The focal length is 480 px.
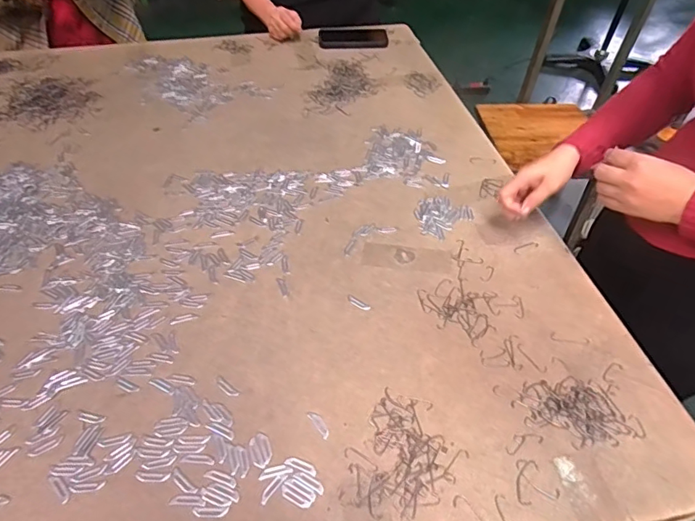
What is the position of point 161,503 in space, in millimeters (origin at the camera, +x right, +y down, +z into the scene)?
(-187, 244, 473)

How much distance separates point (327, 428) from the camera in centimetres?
52.8

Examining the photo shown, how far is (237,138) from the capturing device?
921 mm

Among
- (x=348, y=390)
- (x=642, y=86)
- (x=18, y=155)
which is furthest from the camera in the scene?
(x=18, y=155)

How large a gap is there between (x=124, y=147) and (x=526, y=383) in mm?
786

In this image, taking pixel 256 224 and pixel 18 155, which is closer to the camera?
pixel 256 224

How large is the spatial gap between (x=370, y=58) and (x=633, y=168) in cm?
76.4

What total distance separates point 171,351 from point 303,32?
983 mm

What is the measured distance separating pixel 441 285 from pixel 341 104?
527 mm

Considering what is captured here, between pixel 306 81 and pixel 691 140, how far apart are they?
0.74 m

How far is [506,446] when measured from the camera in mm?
531

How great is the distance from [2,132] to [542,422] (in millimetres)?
1063

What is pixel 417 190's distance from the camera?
2.711 ft

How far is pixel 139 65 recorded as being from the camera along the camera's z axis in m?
1.13

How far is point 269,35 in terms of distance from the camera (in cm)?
124.4

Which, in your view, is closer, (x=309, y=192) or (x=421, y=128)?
(x=309, y=192)

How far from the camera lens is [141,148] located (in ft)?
2.89

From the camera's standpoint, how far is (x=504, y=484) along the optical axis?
50.4 centimetres

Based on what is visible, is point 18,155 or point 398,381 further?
point 18,155

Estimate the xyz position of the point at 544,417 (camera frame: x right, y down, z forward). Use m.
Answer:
(0.225, 0.179, 0.554)

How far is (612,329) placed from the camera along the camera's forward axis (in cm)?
64.1

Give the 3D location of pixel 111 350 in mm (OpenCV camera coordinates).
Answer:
(-295, 113, 587)

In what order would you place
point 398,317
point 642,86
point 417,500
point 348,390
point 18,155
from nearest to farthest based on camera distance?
1. point 417,500
2. point 348,390
3. point 398,317
4. point 642,86
5. point 18,155
